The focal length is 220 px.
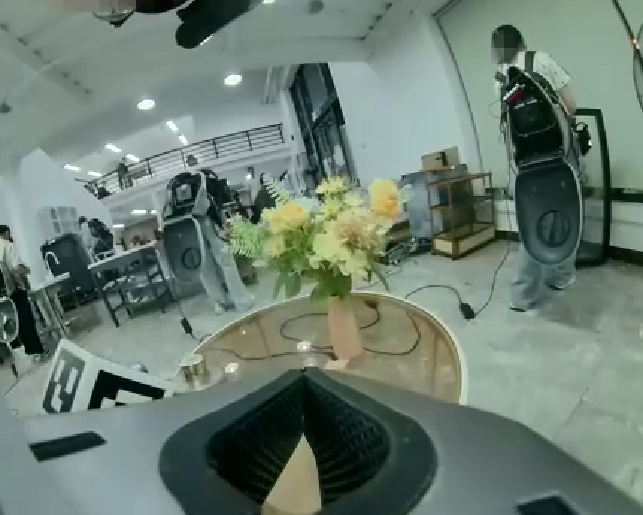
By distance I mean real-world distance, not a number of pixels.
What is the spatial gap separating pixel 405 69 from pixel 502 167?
1.661 metres

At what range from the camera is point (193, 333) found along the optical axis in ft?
5.114

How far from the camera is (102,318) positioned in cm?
216.3

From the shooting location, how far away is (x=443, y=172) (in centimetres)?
195.6

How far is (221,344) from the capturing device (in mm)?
585

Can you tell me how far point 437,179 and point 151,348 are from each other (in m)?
2.823

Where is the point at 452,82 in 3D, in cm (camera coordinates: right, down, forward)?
(142.9, -184.3, 187.6)

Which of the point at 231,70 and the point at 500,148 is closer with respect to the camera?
the point at 500,148

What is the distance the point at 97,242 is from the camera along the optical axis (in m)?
2.368

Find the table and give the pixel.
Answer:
(413, 333)

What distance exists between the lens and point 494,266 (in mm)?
1492

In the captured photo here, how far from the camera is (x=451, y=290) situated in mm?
1361

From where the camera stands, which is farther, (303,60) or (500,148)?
(303,60)

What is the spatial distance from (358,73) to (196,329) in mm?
4109

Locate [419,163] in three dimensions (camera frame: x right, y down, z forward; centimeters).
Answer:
(128.9, -121.3, 270.2)

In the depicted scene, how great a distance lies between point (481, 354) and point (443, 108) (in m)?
2.492

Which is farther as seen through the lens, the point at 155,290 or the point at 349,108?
the point at 349,108

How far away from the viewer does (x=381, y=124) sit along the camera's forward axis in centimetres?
307.7
